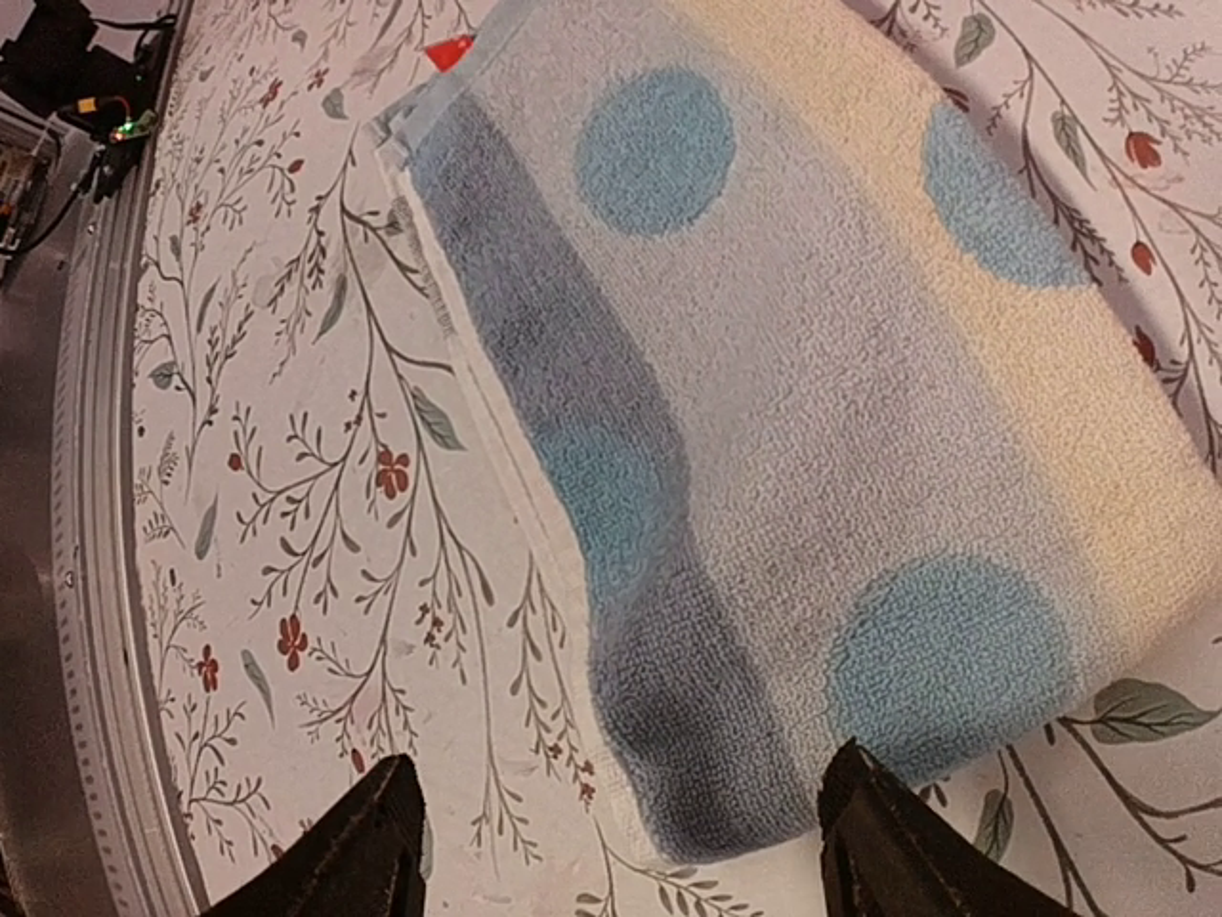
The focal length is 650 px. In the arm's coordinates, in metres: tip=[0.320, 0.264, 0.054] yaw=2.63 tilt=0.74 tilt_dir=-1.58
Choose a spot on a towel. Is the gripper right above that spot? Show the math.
Towel: pixel (850, 472)
Where the gripper would land: (677, 747)
Gap right in the image ≈ 0.035 m
Gap up in the image ≈ 0.050 m
Image right, in the arm's axes = (cos(yaw), sin(yaw)) = (cos(2.63), sin(2.63)) = (-0.872, 0.490)
Image up, in the arm's axes = (-sin(yaw), cos(yaw)) = (-0.490, -0.872)
Move = gap right × image right + gap up × image up = 0.035 × (-0.872, 0.490) + 0.050 × (-0.490, -0.872) = (-0.055, -0.026) m
Goal = tip + move = (0.320, 0.264) + (-0.055, -0.026) = (0.265, 0.238) m
Length of the move = √((-0.055)² + (-0.026)²) = 0.061 m
Lined up (within 0.02 m)? 0.061 ≥ 0.02, so no
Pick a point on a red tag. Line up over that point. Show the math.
Red tag: pixel (447, 52)
Where the gripper would land: (677, 747)
Gap right in the image ≈ -0.078 m
Gap up in the image ≈ 0.215 m
Image right, in the arm's axes = (cos(yaw), sin(yaw)) = (cos(2.63), sin(2.63)) = (-0.872, 0.490)
Image up, in the arm's axes = (-sin(yaw), cos(yaw)) = (-0.490, -0.872)
Move = gap right × image right + gap up × image up = -0.078 × (-0.872, 0.490) + 0.215 × (-0.490, -0.872) = (-0.037, -0.226) m
Goal = tip + move = (0.320, 0.264) + (-0.037, -0.226) = (0.283, 0.038) m
Length of the move = √((-0.037)² + (-0.226)²) = 0.229 m
Lined up before moving (within 0.02 m)? 0.229 ≥ 0.02, so no
